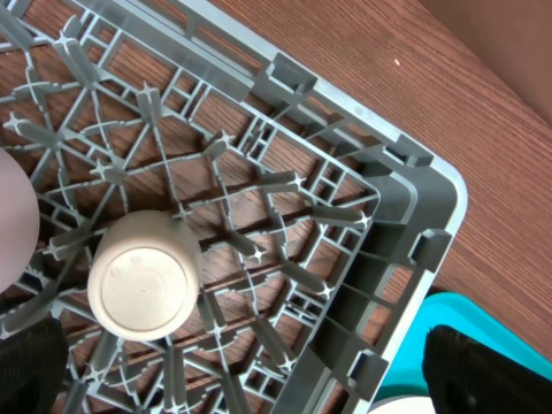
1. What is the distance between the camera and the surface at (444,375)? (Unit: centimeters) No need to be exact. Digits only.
9
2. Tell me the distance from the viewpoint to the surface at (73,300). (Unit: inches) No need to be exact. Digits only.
11
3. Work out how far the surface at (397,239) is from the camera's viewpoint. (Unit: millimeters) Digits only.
298
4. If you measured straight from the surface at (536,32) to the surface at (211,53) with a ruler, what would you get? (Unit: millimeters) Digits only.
281
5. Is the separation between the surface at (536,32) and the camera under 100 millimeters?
No
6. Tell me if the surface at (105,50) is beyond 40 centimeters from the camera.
No
